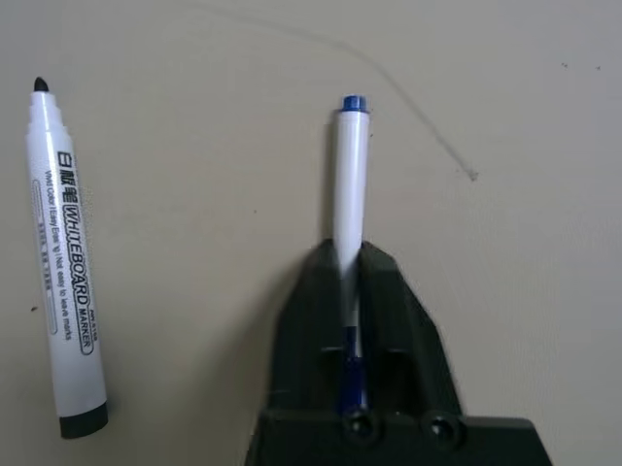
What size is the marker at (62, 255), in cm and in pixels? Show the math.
Physical size ~ 12.6 cm
Opposite edges: (41, 77), (85, 435)
Apparent size = sqrt((85 - 41)**2 + (435 - 77)**2) = 361 px
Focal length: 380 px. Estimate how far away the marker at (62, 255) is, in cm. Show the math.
Distance = focal length * physical size / apparent size = 380 * 12.6 / 361 = 13.3 cm
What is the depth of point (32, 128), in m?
0.128
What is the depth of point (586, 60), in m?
0.125
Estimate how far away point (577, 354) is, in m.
0.125
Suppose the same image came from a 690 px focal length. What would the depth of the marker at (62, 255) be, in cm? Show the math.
Distance = focal length * physical size / apparent size = 690 * 12.6 / 361 = 24.1 cm
